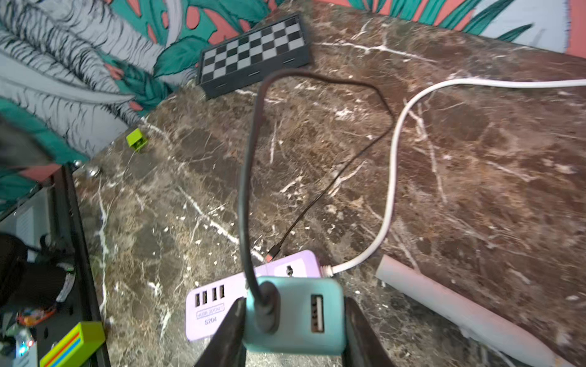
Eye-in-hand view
- Depth to the teal USB charger @ 296,315, please.
a: 3.2 in b: 10.7 in c: 19.5 in d: 5.8 in
- a
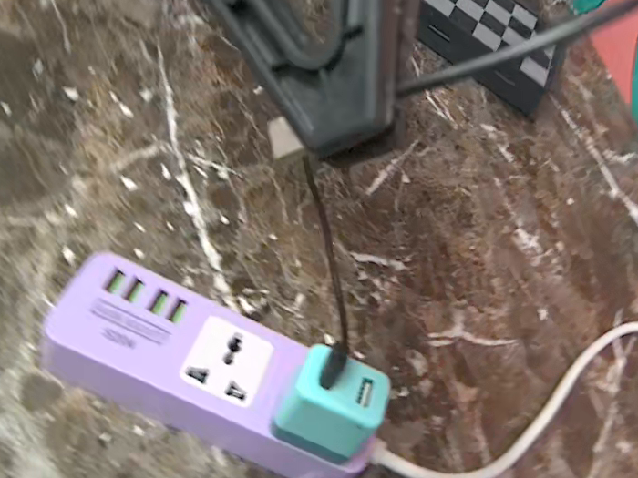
- Depth to the teal adapter @ 332,403, please.
a: 10.4 in b: 21.7 in
- a
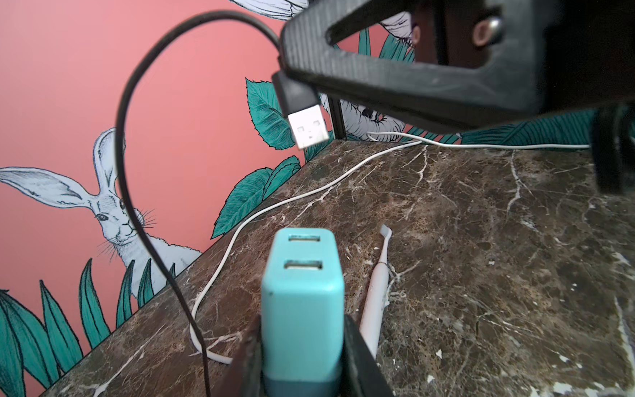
- Depth to the metal USB plug @ 309,130, please.
a: 1.6 in b: 3.4 in
- b
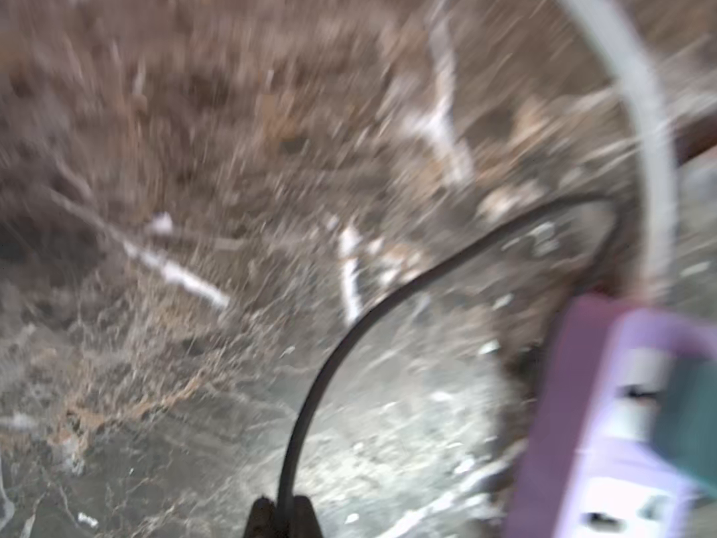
- Depth to point 145,363, please.
a: 3.3 in b: 7.0 in
- b
